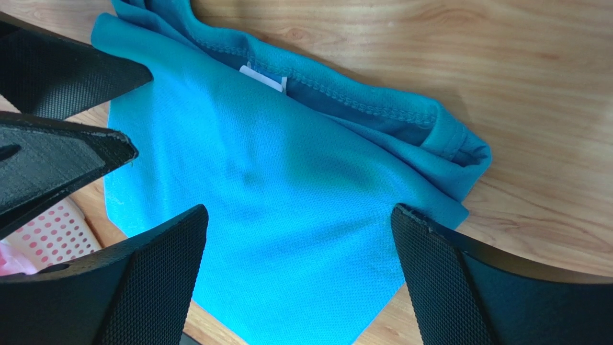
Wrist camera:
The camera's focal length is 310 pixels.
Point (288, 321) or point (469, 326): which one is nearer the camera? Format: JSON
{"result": "point (469, 326)"}
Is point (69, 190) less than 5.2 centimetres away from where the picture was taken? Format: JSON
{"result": false}
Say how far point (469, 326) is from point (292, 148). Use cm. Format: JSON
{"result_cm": 9.5}
